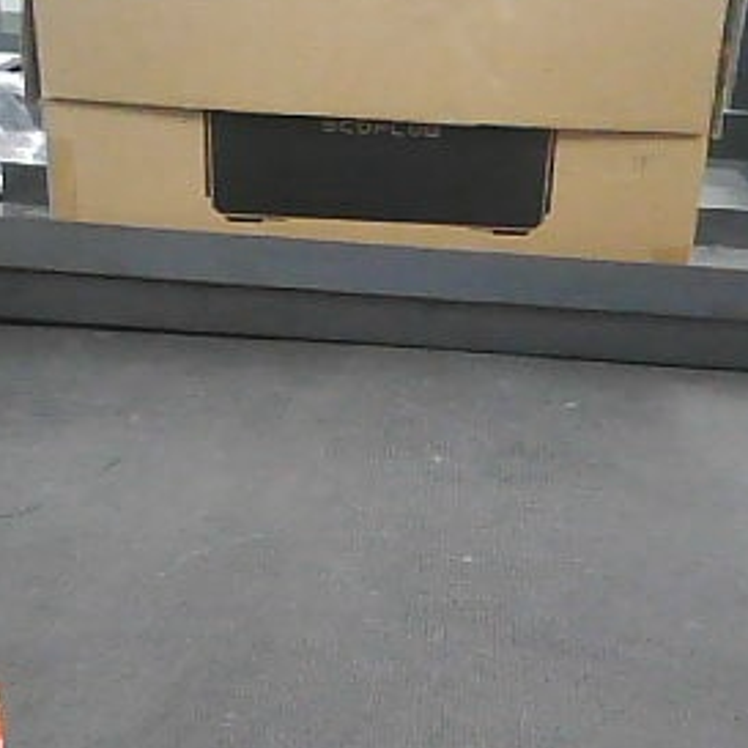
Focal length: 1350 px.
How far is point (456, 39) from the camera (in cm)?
90.4
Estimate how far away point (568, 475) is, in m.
0.792
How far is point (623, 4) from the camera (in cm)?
88.6
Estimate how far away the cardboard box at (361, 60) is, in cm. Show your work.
Physical size ~ 45.8 cm
Endpoints: (34, 38), (715, 85)
Size in the image = sqrt((715 - 34)**2 + (85 - 38)**2) = 683 px
Depth = focal length * physical size / size in the image = 1350 * 45.8 / 683 = 90.5 cm
